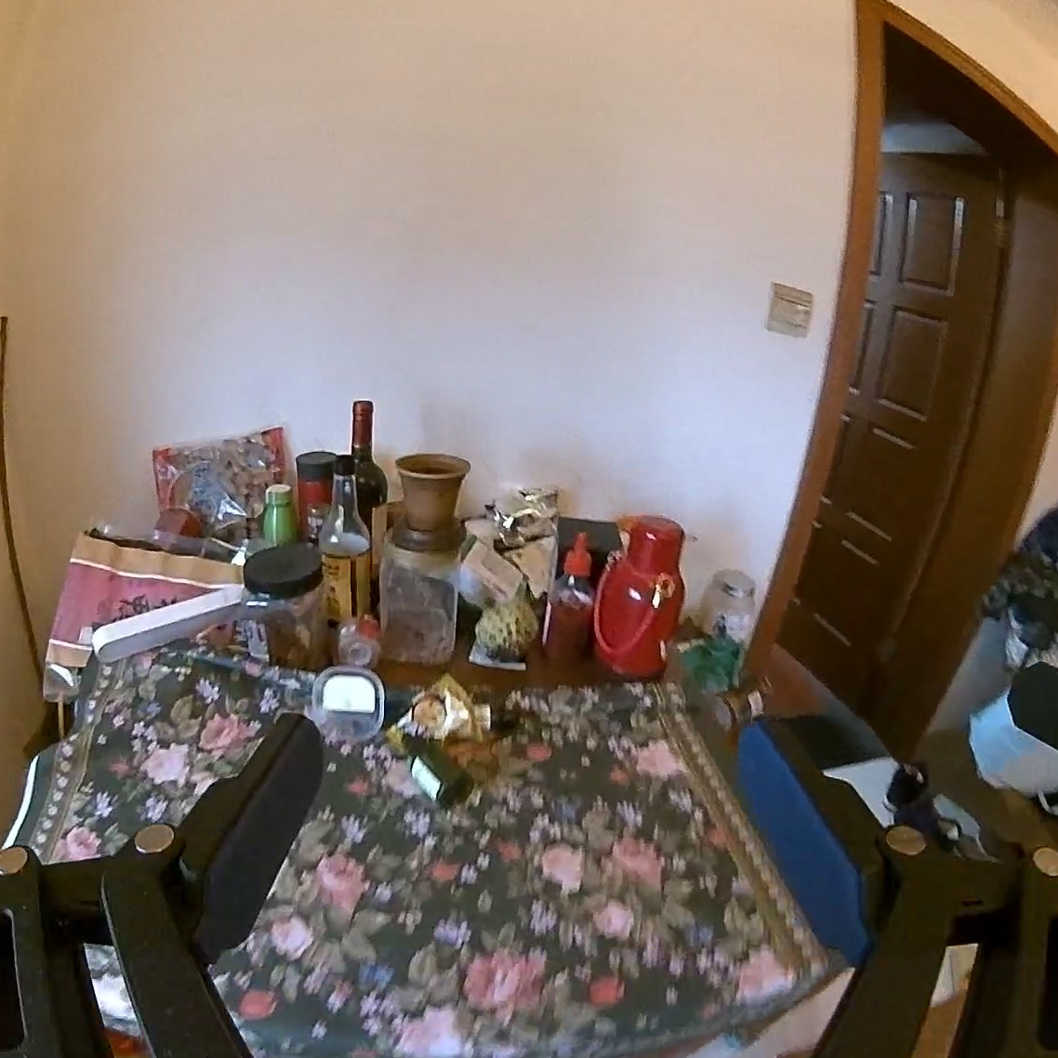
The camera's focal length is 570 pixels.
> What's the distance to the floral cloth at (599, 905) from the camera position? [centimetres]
41.0
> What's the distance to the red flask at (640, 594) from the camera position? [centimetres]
64.4
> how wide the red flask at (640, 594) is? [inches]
4.0
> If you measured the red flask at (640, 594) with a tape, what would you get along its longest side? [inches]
7.6
